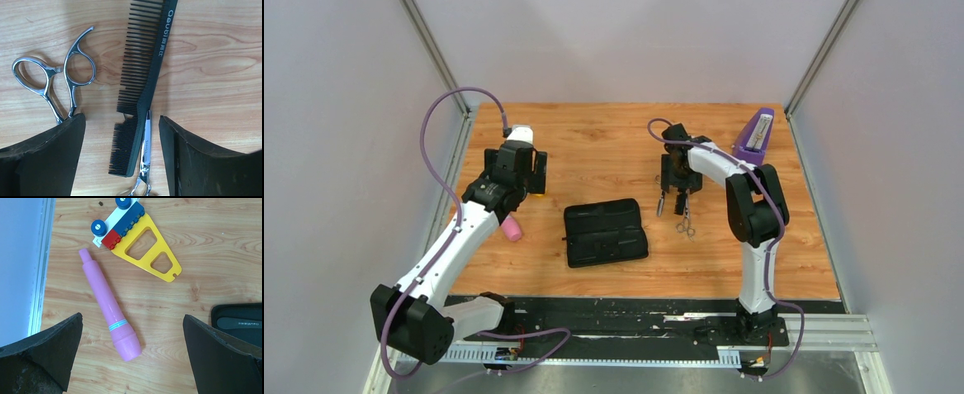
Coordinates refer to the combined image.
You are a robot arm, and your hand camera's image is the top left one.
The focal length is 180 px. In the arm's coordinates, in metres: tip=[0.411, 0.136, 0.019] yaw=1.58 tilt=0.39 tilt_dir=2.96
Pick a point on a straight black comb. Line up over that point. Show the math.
Straight black comb: pixel (146, 81)
Spot straight below the gripper: (121, 115)
Error right in the picture ~ 0.020 m
Error up in the picture ~ 0.032 m
Picture right, in the arm's axes = (cos(yaw), sin(yaw)) = (cos(1.58), sin(1.58)) = (-0.009, 1.000)
Picture up, in the arm's axes = (-sin(yaw), cos(yaw)) = (-1.000, -0.009)
Move = error right * picture right + error up * picture up = 0.020 * (-0.009, 1.000) + 0.032 * (-1.000, -0.009) = (-0.032, 0.020) m
Goal = tip + move = (0.411, 0.136) + (-0.032, 0.020) = (0.379, 0.156) m
Distance to move = sqrt((-0.032)**2 + 0.020**2) = 0.038 m
Lined up to begin with (within 0.02 m)? 0.038 >= 0.02, so no
